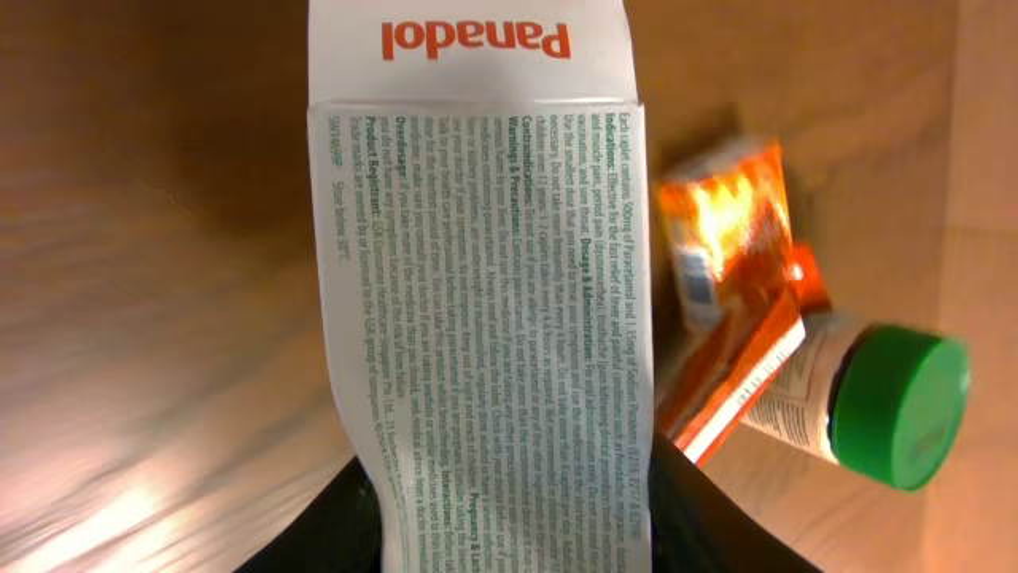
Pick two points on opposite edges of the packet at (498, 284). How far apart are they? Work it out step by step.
Physical span ≈ 4.7 cm
Endpoints: (321, 288), (647, 282)
Apparent span = √((647 − 321)² + (288 − 282)²) = 326 px
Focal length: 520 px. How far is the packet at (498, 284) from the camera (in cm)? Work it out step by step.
Distance from the camera = focal length × physical span / apparent span = 520 × 4.7 / 326 = 7.5 cm
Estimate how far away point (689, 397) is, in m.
0.227
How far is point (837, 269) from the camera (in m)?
0.317
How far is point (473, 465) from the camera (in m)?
0.077
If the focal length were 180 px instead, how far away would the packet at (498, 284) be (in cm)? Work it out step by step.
Distance from the camera = focal length × physical span / apparent span = 180 × 4.7 / 326 = 2.6 cm
